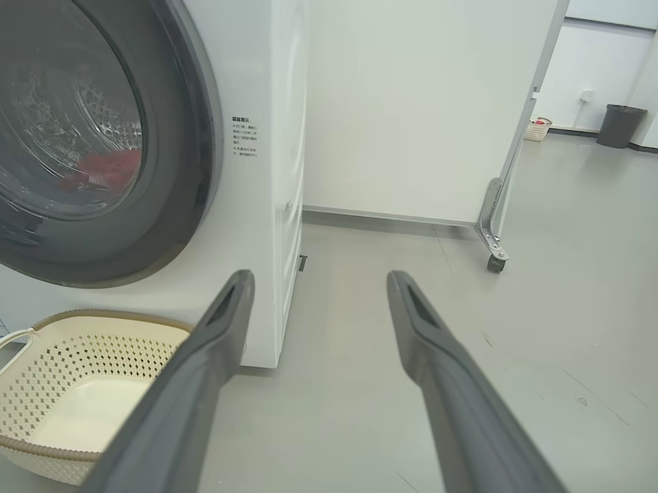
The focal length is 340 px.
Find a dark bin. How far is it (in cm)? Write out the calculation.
Position in the image: (620, 124)
Edges: (614, 147), (628, 106)
Span in the image = √((628 − 614)² + (147 − 106)²) = 43 px
True span ≈ 27.4 cm
Distance = focal length × true span / span in the image = 340 × 27.4 / 43 = 216.7 cm
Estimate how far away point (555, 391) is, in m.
0.658
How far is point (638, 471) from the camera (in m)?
0.530
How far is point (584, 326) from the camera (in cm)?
81.6
